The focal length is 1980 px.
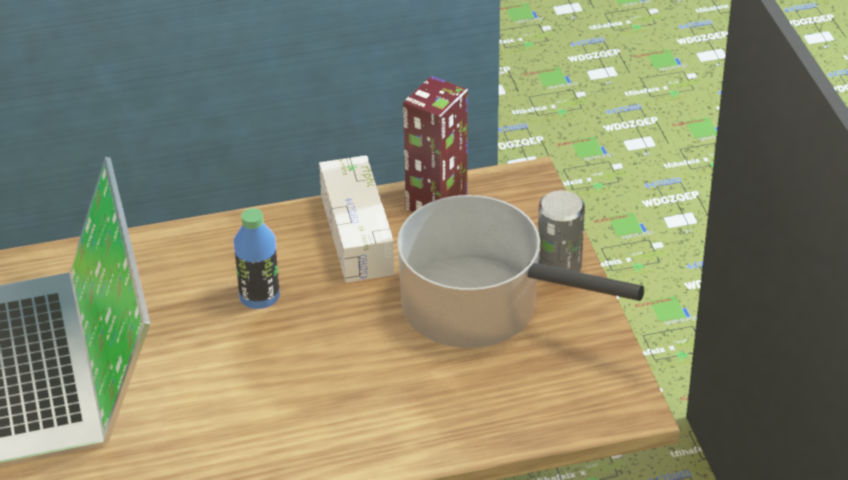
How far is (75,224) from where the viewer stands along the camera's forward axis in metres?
3.377

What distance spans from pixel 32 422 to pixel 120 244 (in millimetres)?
268

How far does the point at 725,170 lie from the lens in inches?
124.37

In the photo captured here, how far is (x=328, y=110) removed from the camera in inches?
131.97

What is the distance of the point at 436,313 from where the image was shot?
2.752 metres

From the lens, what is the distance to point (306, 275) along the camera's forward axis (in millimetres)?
2899

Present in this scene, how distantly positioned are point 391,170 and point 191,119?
0.384 meters

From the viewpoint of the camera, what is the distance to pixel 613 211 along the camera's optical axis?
4040mm

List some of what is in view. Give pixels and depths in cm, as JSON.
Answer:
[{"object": "pot", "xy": [478, 259], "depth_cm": 291.5}, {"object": "bottle", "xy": [256, 262], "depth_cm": 278.7}]

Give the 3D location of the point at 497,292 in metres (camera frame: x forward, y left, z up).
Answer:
(2.718, -0.101, -0.072)

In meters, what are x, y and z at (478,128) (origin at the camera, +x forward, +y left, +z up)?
(3.460, -0.095, 0.195)

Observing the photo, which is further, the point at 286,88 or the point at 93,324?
the point at 286,88

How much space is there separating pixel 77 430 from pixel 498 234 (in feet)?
2.199

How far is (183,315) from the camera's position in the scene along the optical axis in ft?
9.316

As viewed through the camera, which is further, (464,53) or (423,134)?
(464,53)

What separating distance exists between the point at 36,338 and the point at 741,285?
44.42 inches

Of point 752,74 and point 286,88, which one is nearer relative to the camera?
point 752,74

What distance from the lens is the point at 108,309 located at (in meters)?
2.683
